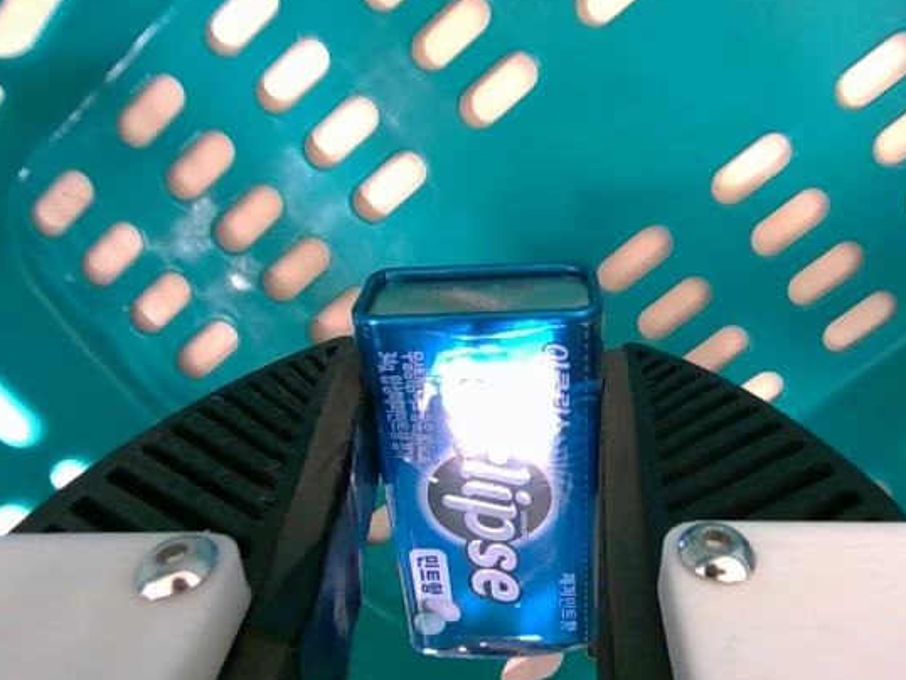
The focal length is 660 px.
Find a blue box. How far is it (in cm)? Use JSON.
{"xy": [479, 354], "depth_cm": 10.8}
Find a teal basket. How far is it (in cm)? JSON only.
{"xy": [794, 118], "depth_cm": 16.7}
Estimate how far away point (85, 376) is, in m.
0.179
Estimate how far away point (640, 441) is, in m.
0.096
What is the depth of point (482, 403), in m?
0.111
